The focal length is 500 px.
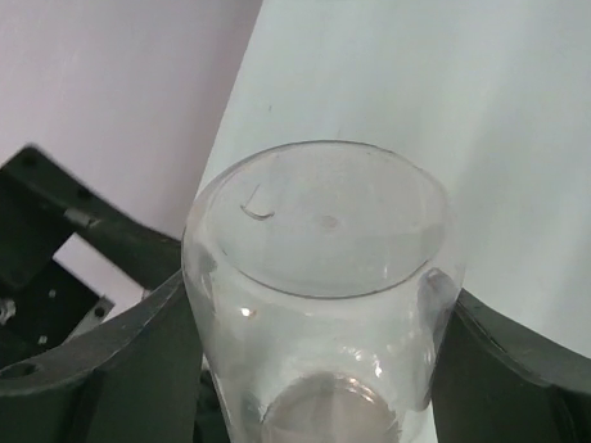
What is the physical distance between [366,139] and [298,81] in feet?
0.503

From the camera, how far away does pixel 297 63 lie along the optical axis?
0.633m

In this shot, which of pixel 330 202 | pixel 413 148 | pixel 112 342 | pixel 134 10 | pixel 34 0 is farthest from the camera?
pixel 134 10

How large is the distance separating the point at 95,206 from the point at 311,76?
15.76 inches

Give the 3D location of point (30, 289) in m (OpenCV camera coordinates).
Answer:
(-0.139, 0.036, 0.270)

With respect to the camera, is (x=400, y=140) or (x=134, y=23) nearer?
(x=400, y=140)

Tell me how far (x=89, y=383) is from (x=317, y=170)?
0.088 metres

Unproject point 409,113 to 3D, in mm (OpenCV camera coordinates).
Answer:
(112, -106, 486)

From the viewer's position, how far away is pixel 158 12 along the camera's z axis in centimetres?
68.3

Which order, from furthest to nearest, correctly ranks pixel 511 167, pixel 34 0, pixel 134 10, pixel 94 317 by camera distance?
pixel 134 10 → pixel 34 0 → pixel 511 167 → pixel 94 317

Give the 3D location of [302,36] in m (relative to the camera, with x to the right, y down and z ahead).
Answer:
(0.009, -0.235, 0.636)

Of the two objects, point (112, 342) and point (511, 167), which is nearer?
point (112, 342)

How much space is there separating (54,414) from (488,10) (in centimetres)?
47.7

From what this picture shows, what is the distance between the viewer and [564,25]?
38.5cm

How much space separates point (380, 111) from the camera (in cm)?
51.3

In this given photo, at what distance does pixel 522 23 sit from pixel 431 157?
135mm

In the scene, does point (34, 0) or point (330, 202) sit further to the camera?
point (34, 0)

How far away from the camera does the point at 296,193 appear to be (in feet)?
0.459

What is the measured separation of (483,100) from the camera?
42.7 cm

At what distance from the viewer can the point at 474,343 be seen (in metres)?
0.089

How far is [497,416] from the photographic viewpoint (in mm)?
79

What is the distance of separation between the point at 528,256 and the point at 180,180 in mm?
546

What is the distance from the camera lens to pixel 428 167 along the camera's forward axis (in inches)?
18.03
